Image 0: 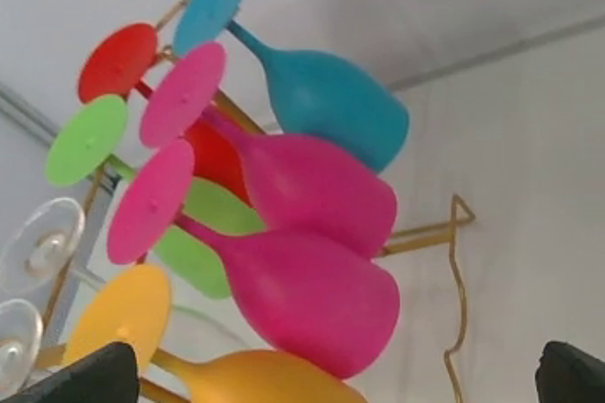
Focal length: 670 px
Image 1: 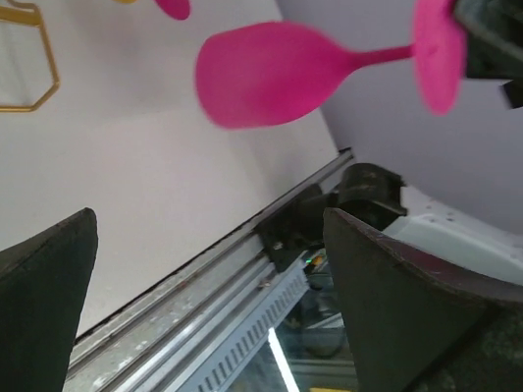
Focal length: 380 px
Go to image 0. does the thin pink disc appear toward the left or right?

left

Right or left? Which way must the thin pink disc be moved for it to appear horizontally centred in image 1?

right

